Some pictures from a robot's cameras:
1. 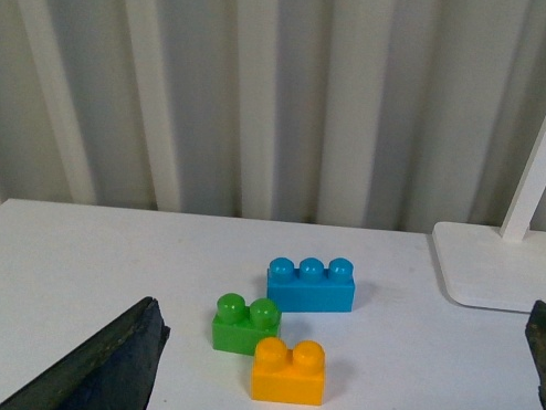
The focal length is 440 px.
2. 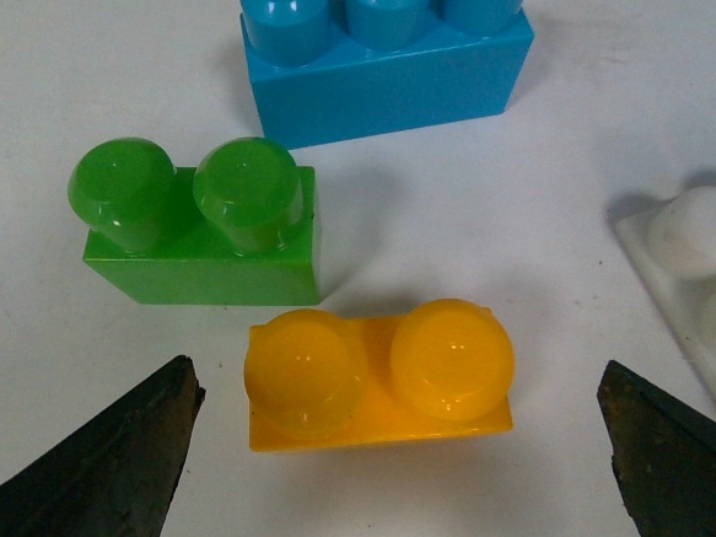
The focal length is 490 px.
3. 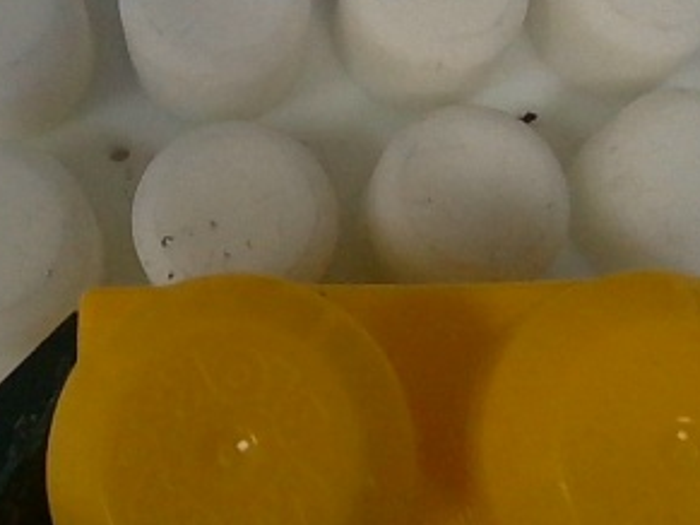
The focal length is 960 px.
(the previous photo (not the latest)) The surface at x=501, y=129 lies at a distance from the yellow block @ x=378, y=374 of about 0.126 meters.
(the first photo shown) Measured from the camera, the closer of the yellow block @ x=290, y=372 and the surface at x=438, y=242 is the yellow block @ x=290, y=372.
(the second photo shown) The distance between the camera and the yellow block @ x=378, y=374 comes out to 0.116 meters.
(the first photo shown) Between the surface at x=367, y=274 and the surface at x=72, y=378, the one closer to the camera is the surface at x=72, y=378.
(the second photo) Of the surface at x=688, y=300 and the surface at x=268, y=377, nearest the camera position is the surface at x=268, y=377.
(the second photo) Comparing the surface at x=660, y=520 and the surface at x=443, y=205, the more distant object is the surface at x=443, y=205.
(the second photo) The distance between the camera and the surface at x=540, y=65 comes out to 0.213 meters.
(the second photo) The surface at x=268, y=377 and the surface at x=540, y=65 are 0.184 meters apart.
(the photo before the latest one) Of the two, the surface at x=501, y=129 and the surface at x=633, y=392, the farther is the surface at x=501, y=129.
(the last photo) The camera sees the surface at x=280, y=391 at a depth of 0.067 meters.
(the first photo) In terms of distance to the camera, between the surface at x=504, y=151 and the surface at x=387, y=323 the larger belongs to the surface at x=504, y=151.
